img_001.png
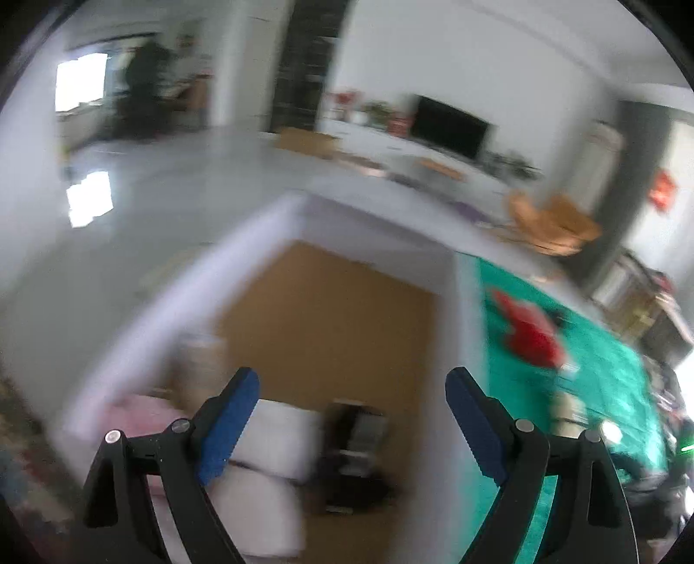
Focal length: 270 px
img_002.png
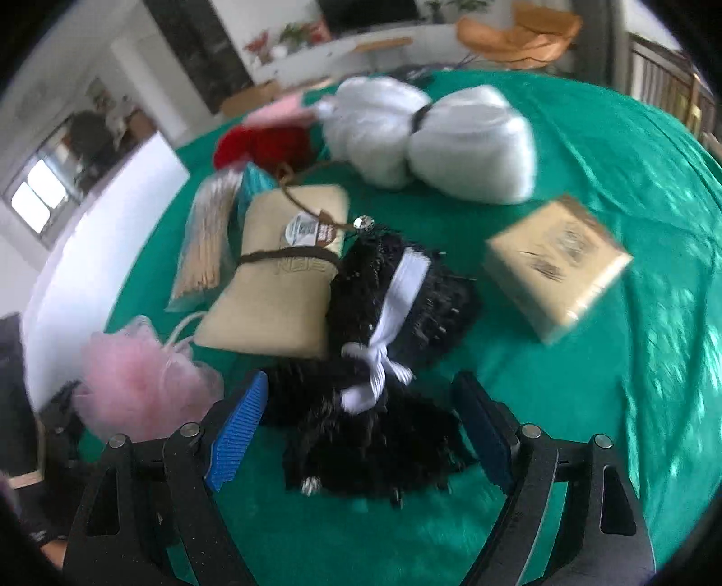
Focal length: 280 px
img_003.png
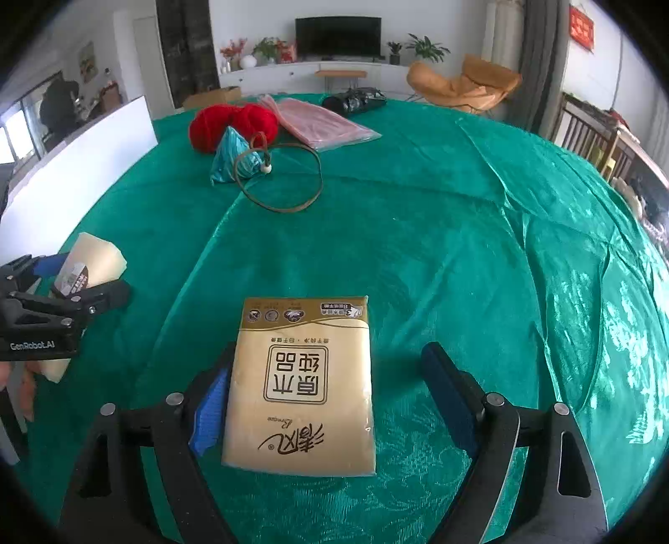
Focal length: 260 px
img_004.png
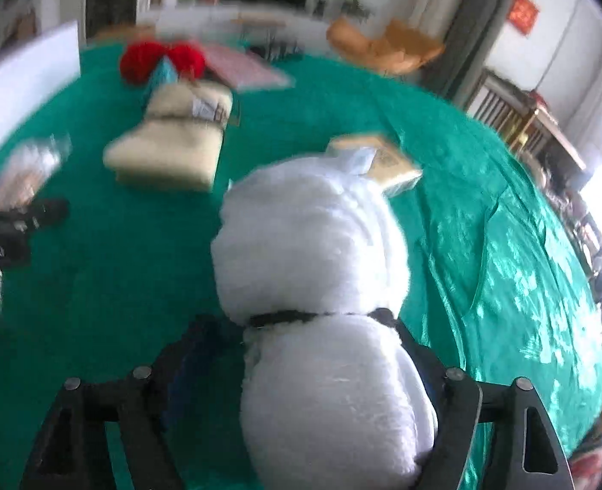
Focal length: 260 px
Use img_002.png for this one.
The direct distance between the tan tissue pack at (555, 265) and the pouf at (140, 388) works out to 0.2 m.
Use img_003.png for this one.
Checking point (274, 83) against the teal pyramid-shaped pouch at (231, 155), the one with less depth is the teal pyramid-shaped pouch at (231, 155).
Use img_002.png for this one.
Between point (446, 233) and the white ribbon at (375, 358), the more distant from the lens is point (446, 233).
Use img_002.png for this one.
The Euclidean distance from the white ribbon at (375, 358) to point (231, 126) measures 0.6 m.
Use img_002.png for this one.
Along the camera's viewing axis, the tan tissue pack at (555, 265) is 0.1 m out.
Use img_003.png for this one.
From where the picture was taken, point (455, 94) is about 1.2 m away.
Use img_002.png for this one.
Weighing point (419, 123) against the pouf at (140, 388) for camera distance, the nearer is the pouf at (140, 388).
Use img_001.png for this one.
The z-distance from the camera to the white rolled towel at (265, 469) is 0.2 m.
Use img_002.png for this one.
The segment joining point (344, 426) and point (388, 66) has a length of 2.8 m.
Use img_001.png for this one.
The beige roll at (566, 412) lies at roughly 0.3 m from the camera.
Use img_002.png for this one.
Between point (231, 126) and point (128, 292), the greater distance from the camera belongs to point (231, 126).
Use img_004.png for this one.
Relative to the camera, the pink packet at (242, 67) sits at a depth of 0.3 m.
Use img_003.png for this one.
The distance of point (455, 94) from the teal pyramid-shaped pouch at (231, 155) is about 1.7 m.
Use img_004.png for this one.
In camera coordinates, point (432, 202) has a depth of 0.2 m.
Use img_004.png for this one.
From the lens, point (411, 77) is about 2.1 m away.
